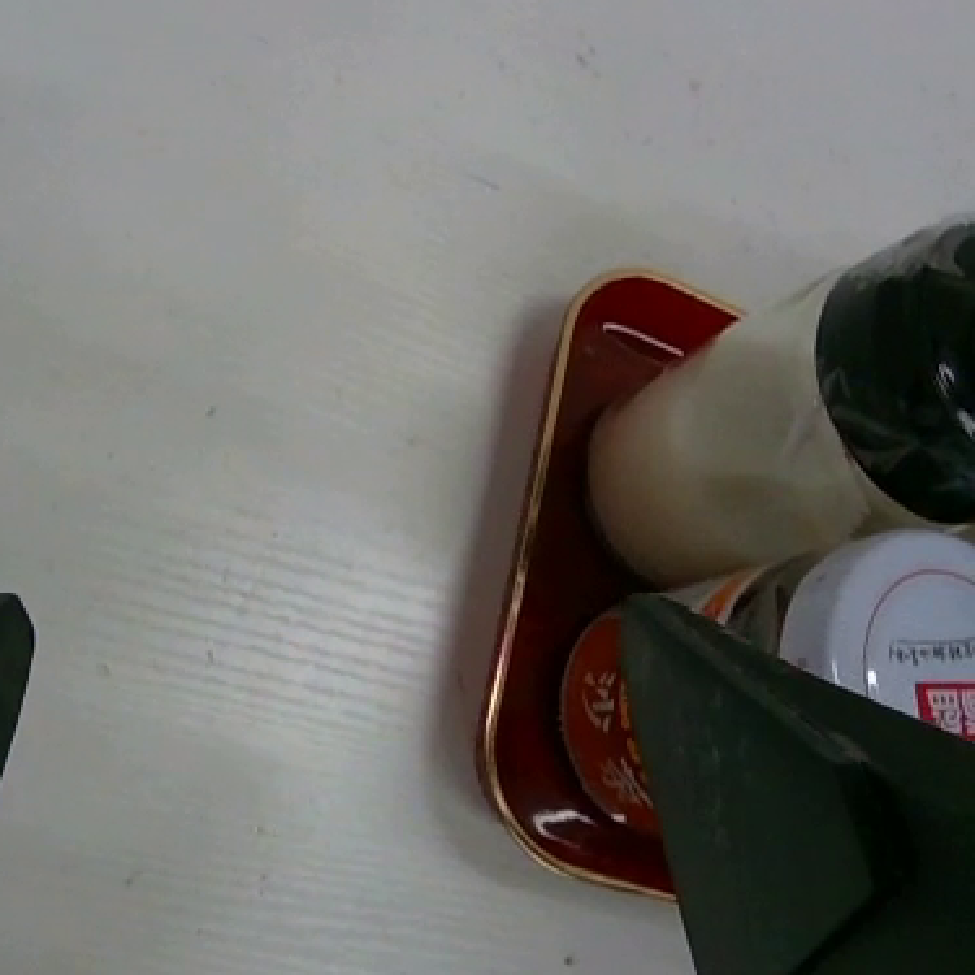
Lateral offset direction of the tray at (635, 321) relative to the TCP: left or right? Right.
What distance along the pointing axis separates the jaws from the tray at (635, 321)? Approx. 0.148 m.
